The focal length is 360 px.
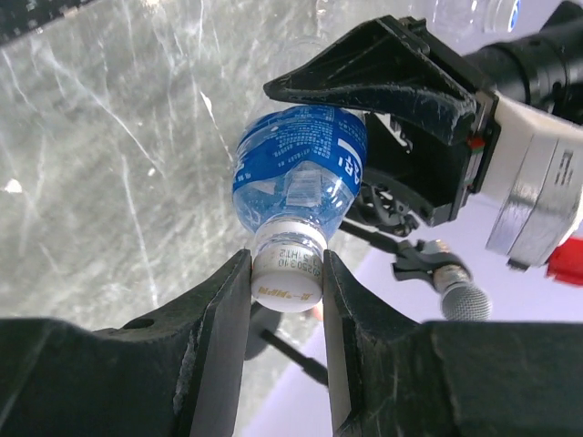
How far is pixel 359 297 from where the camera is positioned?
0.10 m

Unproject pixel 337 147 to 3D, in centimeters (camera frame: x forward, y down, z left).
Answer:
(18.2, -3.5, -2.0)

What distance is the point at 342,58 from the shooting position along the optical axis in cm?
21.2

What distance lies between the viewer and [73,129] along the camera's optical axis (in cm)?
26.7

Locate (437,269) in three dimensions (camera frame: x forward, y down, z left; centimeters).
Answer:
(46.7, 6.9, -18.2)

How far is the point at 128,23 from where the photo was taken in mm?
271

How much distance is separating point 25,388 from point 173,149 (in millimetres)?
332

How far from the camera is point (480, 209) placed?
949mm

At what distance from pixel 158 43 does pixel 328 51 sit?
0.16m

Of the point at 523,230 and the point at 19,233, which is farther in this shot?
the point at 19,233

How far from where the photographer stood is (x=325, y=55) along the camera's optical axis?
0.701 feet

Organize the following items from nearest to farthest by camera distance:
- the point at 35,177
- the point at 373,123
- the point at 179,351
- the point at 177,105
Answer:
the point at 179,351 → the point at 373,123 → the point at 35,177 → the point at 177,105

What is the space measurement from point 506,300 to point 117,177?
80.1cm

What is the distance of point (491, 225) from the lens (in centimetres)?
90.9

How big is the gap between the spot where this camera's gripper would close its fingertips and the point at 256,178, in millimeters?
48

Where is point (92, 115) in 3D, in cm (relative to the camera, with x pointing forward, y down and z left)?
(27.4, -7.8, 15.9)

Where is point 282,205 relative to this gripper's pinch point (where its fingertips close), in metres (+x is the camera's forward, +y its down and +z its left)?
(0.015, -0.024, 0.002)

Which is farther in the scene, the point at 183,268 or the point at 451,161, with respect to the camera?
the point at 183,268

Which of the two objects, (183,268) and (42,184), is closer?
(42,184)

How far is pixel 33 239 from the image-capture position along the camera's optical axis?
272 mm

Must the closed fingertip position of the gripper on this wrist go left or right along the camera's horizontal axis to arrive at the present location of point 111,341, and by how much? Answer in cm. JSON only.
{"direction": "left", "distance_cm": 1.7}

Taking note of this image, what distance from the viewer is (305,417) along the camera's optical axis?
28.17 inches

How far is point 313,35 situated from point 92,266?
361 millimetres

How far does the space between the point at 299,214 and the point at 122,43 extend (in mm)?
220

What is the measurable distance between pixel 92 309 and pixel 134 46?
0.776 feet

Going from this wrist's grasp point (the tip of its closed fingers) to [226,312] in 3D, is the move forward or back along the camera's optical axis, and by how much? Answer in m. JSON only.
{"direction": "back", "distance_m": 0.046}

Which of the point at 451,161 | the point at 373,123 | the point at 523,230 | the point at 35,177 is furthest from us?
the point at 35,177
